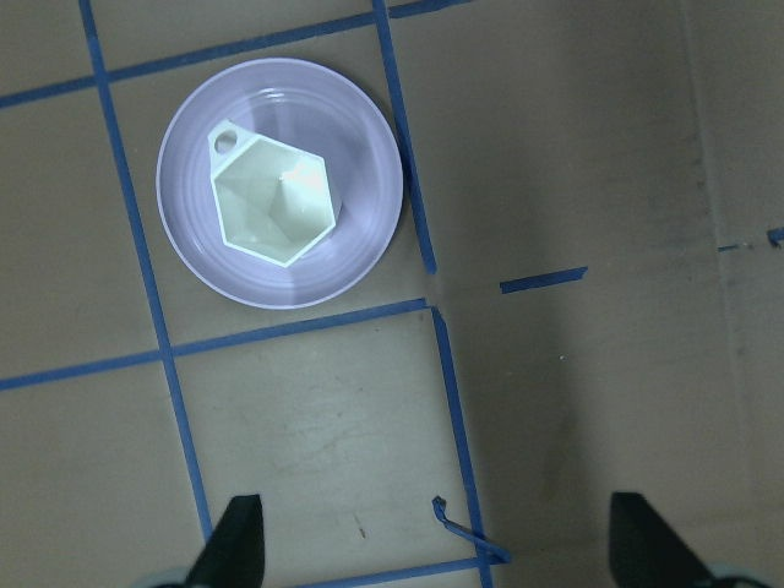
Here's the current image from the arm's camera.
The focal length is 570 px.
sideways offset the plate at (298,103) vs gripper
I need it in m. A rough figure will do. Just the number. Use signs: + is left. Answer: 0.09
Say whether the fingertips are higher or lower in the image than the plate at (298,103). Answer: lower
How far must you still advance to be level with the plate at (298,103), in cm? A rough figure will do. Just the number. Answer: 32
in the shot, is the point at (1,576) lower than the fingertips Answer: yes
